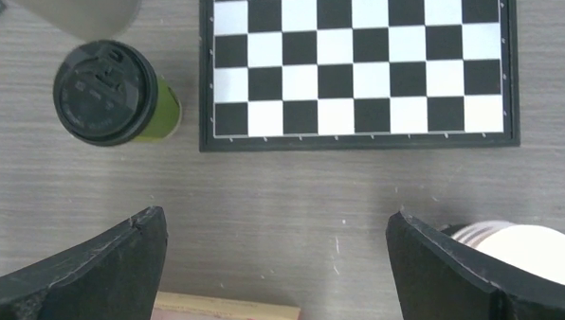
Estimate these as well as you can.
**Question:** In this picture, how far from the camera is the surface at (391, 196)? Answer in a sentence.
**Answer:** The distance from the camera to the surface at (391, 196) comes out to 42.2 cm.

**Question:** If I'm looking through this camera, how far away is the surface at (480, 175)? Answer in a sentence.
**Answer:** The camera is separated from the surface at (480, 175) by 41.3 cm.

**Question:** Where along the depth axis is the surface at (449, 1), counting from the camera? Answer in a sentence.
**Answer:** Seen from the camera, the surface at (449, 1) lies at a depth of 40.7 cm.

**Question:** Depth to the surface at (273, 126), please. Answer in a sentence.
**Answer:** The distance between the lens and the surface at (273, 126) is 41.9 cm.

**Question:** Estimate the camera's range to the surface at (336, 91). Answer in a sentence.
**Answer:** The camera is separated from the surface at (336, 91) by 41.4 cm.

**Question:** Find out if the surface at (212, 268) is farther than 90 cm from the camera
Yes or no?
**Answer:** No.

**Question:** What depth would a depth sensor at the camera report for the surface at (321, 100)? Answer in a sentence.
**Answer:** In camera coordinates, the surface at (321, 100) has a depth of 41.5 cm.

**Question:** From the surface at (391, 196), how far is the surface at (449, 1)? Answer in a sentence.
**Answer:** The segment joining the surface at (391, 196) and the surface at (449, 1) has a length of 20.2 cm.

